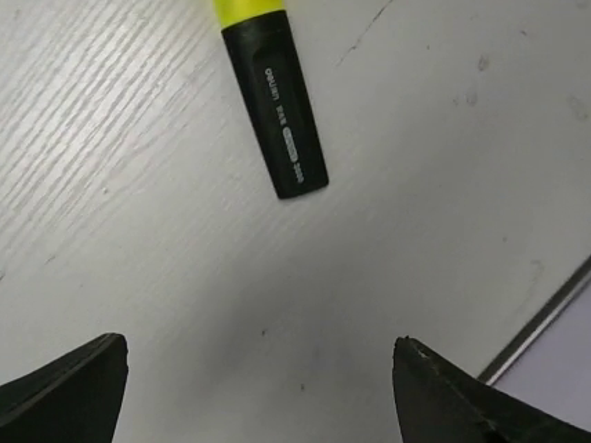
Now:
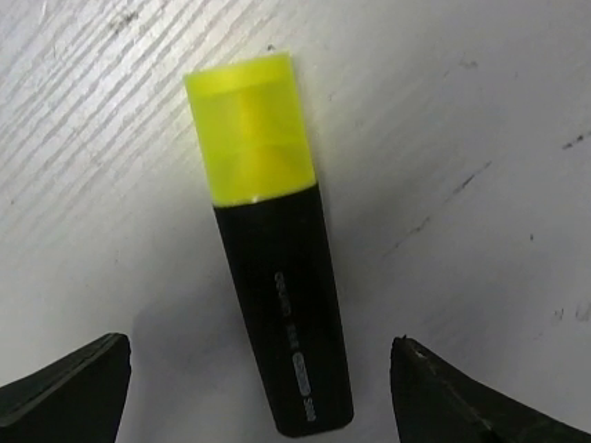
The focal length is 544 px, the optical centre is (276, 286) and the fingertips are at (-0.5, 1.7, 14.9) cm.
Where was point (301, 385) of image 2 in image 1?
[291, 153]
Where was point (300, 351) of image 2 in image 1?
[287, 126]
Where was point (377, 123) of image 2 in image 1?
out of view
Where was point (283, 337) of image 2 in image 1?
[274, 115]
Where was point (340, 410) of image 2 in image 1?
[318, 171]
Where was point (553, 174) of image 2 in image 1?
[433, 3]
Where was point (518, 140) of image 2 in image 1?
out of view
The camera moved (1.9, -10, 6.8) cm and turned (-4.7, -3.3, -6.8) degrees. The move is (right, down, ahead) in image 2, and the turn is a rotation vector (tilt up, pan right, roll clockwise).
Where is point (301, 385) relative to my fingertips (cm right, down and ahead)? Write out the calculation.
Same point in image 1: (291, 153)
Lens distortion: small
With the camera's turn undone = (291, 153) rotated by (4.7, 3.3, 6.8) degrees = (342, 109)
Parallax in y = 109 - 385 = -276 px
Pixels from centre = 109 - 286 = -177 px
Depth = (focal length · move down - pixels from centre · move ahead) / parallax = (544 · (-10) - (-177) · 6.8) / (-276) = (-5440 - (-1203.6)) / (-276) = -4236.4 / (-276) = 15.3 cm
Right of the camera = (x - centre x) · depth / focal length = (301 - 276) · 15.3 / 544 = 0.7 cm
Down from the camera = (y - centre y) · depth / focal length = (385 - 286) · 15.3 / 544 = 2.8 cm
From the fingertips = (right, down, depth) - fingertips = (0.7, 2.8, 15.3) - (-0.5, 1.7, 14.9) = (1.2, 1.1, 0.4) cm
Between the fingers? maybe
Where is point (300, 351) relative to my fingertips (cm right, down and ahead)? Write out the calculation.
Same point in image 1: (287, 126)
Lens distortion: small
With the camera's turn undone = (287, 126) rotated by (4.7, 3.3, 6.8) degrees = (341, 80)
Parallax in y = 80 - 351 = -271 px
Pixels from centre = 80 - 286 = -206 px
Depth = (focal length · move down - pixels from centre · move ahead) / parallax = (544 · (-10) - (-206) · 6.8) / (-271) = (-5440 - (-1400.8)) / (-271) = -4039.2 / (-271) = 14.9 cm
Right of the camera = (x - centre x) · depth / focal length = (300 - 276) · 14.9 / 544 = 0.7 cm
Down from the camera = (y - centre y) · depth / focal length = (351 - 286) · 14.9 / 544 = 1.8 cm
From the fingertips = (right, down, depth) - fingertips = (0.7, 1.8, 14.9) - (-0.5, 1.7, 14.9) = (1.2, 0.1, 0.0) cm
Between the fingers? yes
